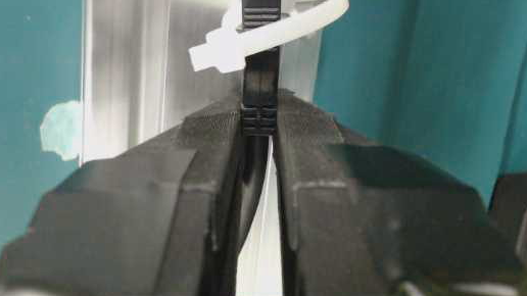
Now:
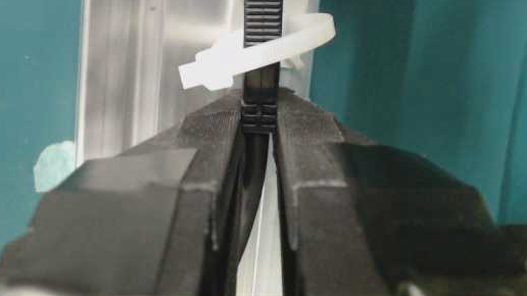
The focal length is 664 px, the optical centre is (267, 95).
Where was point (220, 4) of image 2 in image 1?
out of view
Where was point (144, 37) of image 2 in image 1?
[149, 3]
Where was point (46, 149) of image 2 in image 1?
[52, 109]
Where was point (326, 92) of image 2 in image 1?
[333, 47]
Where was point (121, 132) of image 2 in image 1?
[127, 98]
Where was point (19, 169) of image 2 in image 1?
[25, 129]
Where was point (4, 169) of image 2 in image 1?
[10, 129]
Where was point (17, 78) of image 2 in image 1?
[19, 38]
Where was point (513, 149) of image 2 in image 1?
[519, 100]
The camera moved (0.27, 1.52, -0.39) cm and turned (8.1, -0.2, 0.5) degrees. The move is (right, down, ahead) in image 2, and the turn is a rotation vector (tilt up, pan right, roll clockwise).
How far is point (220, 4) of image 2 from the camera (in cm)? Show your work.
Match in image 1: out of view, so can't triangulate
Depth by eye ≈ 16.5 cm
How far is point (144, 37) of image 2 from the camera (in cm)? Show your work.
Match in image 1: (149, 3)
Lens distortion: small
With the camera's turn undone = (149, 3) rotated by (-8.1, 0.2, -0.5) degrees = (152, 98)
Disparity in y = 98 − 37 = 61 px
Pixels from centre = 98 − 95 = 3 px
Depth = (focal length × move down − pixels from centre × move ahead) / disparity = (664 × 1.52 − 3 × (-0.39)) / 61 = (1009.28 − (-1.17)) / 61 = 1010.45 / 61 = 16.6 cm
